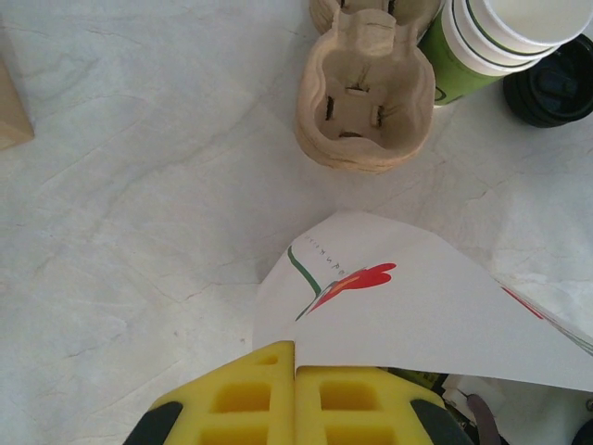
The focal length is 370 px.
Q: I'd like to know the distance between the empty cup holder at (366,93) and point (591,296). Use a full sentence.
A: The real-world distance between the empty cup holder at (366,93) and point (591,296) is approximately 32.8 cm.
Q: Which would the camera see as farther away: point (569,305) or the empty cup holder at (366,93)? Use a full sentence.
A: Between the empty cup holder at (366,93) and point (569,305), the one that lies farther from the camera is point (569,305).
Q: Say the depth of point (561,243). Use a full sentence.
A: As far as I can tell, point (561,243) is 38.7 cm from the camera.
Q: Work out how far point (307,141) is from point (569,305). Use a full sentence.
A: Point (307,141) and point (569,305) sit about 33.6 cm from each other.
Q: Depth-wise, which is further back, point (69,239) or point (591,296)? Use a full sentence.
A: Depth comparison of point (69,239) and point (591,296): the farther is point (591,296).
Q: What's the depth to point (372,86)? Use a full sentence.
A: As far as I can tell, point (372,86) is 32.4 cm from the camera.
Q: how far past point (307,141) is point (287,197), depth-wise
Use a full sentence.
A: How much farther point (287,197) is than point (307,141) from the camera: 6.2 cm.
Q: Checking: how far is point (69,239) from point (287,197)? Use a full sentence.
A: The vector from point (69,239) to point (287,197) has a length of 20.0 cm.
